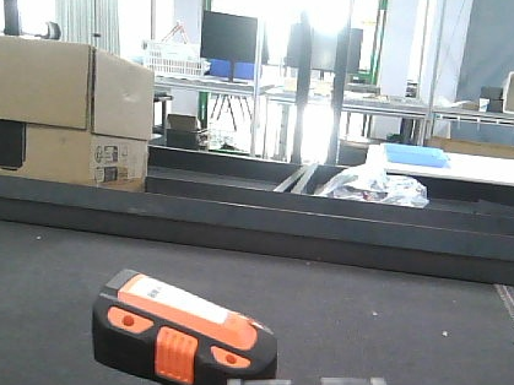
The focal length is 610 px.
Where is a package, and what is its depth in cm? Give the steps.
Position in the image: (43, 109)
Endpoints: (21, 176), (36, 39)
Size in the image = sqrt((36 - 21)^2 + (176 - 39)^2) = 138 px
Physical size: about 22.2 cm
Distance = focal length * physical size / size in the image = 610 * 22.2 / 138 = 98.1 cm
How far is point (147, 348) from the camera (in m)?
0.318
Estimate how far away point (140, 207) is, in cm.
99.4
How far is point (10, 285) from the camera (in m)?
0.792
